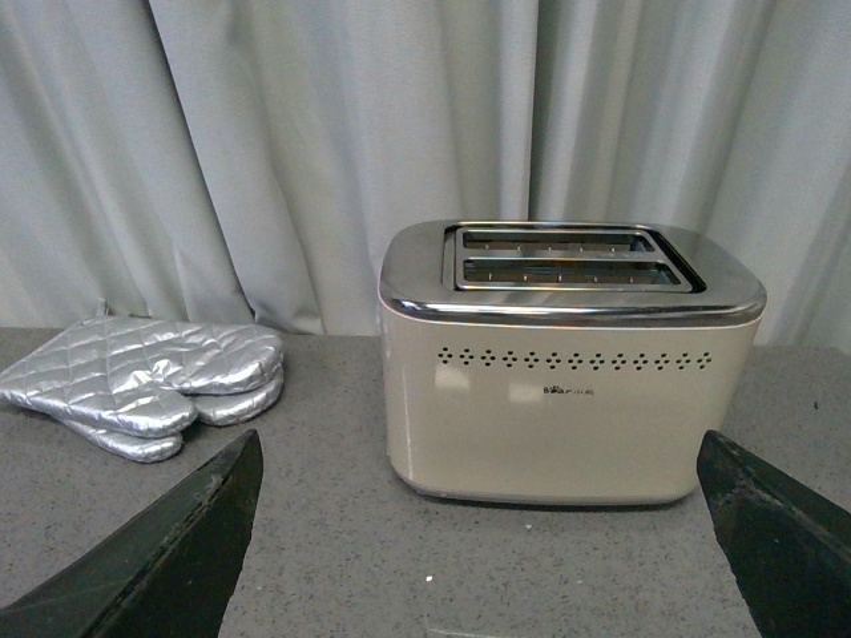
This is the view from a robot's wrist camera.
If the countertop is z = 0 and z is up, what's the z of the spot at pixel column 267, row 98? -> 26 cm
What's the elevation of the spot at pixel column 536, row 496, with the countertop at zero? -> 2 cm
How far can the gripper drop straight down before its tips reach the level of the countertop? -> 26 cm
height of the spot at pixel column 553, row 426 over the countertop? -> 9 cm
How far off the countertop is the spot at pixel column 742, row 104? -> 25 cm
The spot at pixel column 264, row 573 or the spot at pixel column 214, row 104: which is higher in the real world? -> The spot at pixel column 214, row 104
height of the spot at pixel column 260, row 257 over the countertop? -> 11 cm
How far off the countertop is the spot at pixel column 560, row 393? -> 12 cm
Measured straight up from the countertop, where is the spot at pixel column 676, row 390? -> 12 cm
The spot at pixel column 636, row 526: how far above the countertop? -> 0 cm
